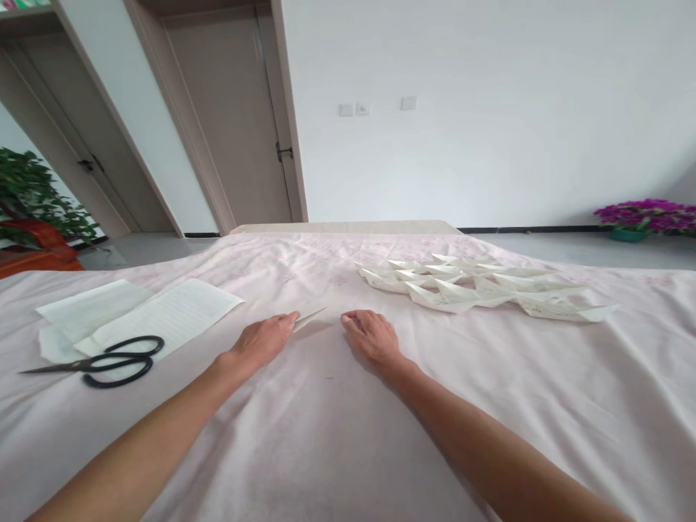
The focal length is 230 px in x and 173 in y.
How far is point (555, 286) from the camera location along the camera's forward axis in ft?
1.858

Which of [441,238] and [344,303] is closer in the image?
[344,303]

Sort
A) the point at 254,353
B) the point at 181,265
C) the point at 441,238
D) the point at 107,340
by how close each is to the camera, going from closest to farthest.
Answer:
the point at 254,353 → the point at 107,340 → the point at 181,265 → the point at 441,238

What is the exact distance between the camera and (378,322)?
0.409m

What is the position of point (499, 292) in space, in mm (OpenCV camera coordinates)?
(315, 87, 528)

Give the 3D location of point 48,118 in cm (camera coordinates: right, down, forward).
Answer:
(-236.0, -149.8, 146.2)

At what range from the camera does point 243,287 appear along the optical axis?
0.577 m

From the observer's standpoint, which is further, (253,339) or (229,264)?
(229,264)

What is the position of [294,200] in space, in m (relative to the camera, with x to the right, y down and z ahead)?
(-0.524, -0.773, 2.091)

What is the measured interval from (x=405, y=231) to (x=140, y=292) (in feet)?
3.060

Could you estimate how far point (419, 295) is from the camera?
1.678 ft

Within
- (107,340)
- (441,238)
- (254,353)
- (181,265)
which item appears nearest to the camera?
(254,353)

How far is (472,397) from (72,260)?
97.45 inches

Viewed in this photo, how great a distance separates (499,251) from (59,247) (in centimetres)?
255.1

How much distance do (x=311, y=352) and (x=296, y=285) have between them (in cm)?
24.1

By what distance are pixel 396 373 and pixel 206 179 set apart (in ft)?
7.222

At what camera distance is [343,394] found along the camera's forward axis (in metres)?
0.331

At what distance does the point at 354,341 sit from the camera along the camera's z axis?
1.247ft

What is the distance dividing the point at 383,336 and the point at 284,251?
54.0 centimetres

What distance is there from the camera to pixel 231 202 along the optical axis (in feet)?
6.812

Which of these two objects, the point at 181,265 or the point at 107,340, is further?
the point at 181,265

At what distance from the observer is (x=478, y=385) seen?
0.360 metres

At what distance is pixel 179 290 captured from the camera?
520mm
